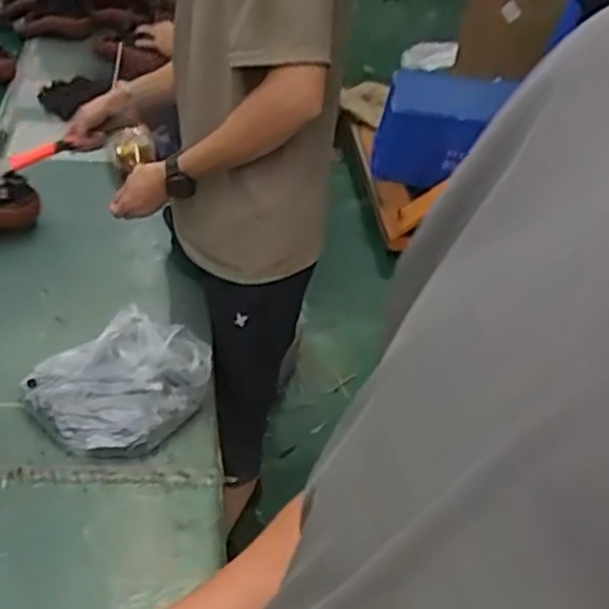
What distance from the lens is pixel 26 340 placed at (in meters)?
1.22

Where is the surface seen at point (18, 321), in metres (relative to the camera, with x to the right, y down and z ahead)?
(-0.515, 0.026, 1.223)

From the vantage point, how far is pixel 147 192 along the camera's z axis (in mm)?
1198

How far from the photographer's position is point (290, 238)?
3.969 feet

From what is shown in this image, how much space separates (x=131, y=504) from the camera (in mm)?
937

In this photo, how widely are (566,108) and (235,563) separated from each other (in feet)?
1.24

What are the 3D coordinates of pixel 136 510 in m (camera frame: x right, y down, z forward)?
(-0.229, 0.283, 0.930)

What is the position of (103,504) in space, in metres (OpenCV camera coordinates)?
(-0.277, 0.277, 0.930)

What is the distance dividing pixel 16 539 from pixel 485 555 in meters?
0.81

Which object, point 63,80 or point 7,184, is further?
point 63,80

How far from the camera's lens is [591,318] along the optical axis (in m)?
0.23

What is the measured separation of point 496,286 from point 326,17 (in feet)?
3.05

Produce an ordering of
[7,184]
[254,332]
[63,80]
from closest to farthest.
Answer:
[254,332] < [7,184] < [63,80]

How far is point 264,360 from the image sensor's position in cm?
132.5

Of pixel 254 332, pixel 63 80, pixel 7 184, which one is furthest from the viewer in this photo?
pixel 63 80

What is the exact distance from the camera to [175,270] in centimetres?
138.1

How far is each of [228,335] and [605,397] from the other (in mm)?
1052

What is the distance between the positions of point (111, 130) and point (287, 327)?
0.51m

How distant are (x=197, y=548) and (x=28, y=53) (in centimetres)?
182.5

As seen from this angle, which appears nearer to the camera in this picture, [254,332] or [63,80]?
[254,332]

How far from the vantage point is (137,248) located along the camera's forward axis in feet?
4.67

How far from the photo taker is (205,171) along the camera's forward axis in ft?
3.84
